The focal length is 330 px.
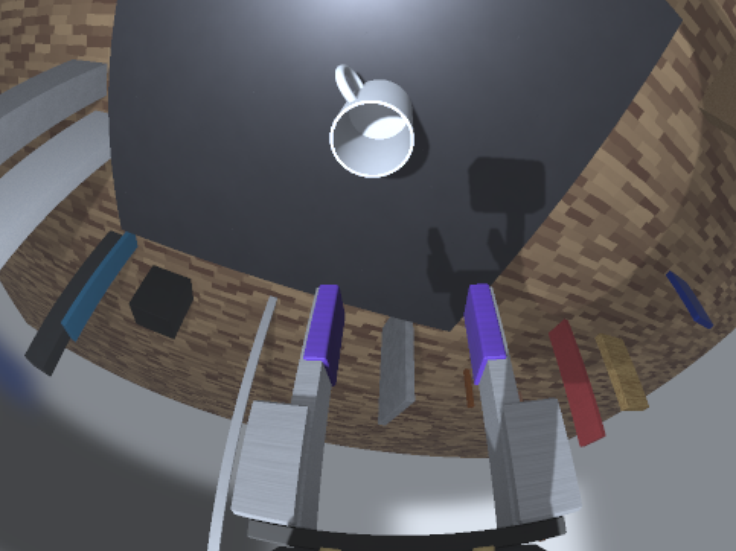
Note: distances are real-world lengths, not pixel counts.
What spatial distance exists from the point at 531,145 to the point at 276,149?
0.349 m

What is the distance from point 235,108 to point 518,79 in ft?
1.207

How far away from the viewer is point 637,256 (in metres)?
1.479

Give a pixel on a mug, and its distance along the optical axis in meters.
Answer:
(372,127), 0.383 meters

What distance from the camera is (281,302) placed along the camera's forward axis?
1991 mm

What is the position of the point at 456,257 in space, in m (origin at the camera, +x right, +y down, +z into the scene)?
(0.147, -0.029, 0.529)

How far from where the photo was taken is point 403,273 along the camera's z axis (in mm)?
564

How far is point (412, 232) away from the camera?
0.500m

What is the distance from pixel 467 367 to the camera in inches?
94.58

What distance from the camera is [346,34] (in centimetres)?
30.4

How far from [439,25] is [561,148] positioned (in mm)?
234

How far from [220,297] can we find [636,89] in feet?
7.340

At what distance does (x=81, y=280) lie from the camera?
139.7cm

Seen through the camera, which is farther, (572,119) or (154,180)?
(154,180)

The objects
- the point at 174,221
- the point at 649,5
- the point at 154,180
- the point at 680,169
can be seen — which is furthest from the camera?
the point at 680,169

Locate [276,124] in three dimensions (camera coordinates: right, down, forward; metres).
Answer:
(-0.126, -0.198, 0.392)

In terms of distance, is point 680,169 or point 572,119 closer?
point 572,119

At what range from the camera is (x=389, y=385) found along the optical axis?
1638 mm
